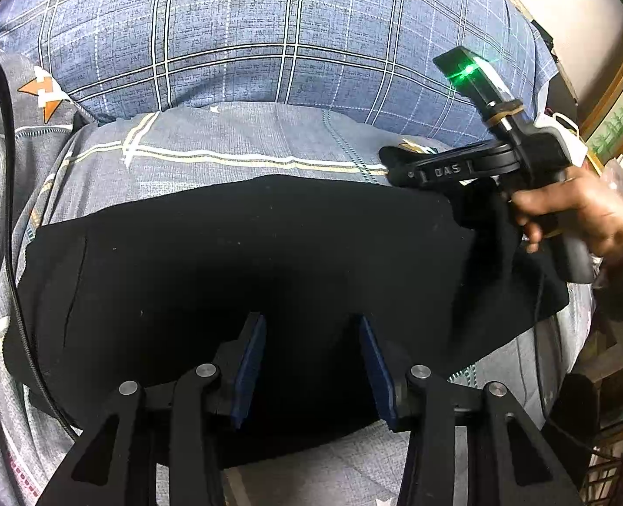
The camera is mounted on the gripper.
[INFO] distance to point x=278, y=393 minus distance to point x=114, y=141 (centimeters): -8.8
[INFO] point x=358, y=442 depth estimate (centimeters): 11.5
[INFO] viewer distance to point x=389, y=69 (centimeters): 32.5
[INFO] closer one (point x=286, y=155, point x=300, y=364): point x=300, y=364
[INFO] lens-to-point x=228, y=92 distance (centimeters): 28.2
